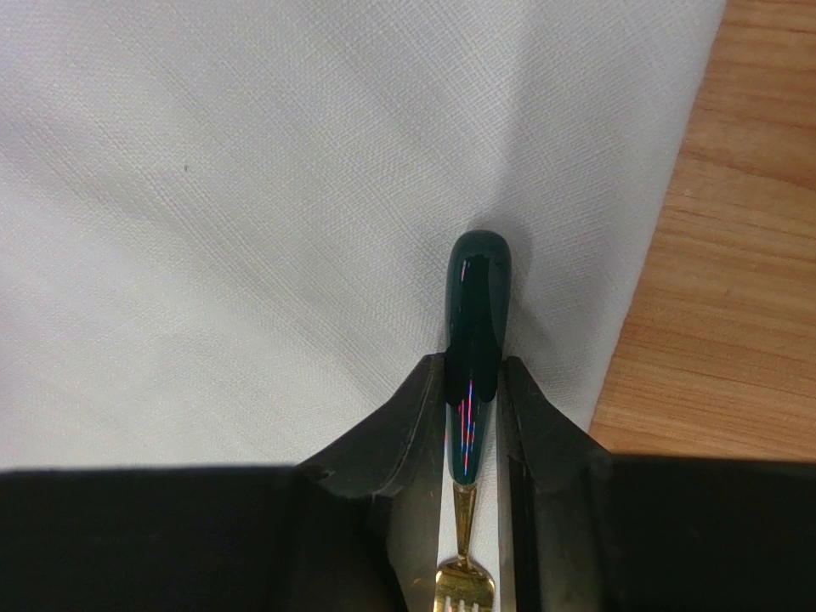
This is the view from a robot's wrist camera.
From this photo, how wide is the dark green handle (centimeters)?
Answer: 1.4
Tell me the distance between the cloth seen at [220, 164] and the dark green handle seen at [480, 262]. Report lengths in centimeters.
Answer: 6.8
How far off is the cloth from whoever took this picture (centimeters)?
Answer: 13.4
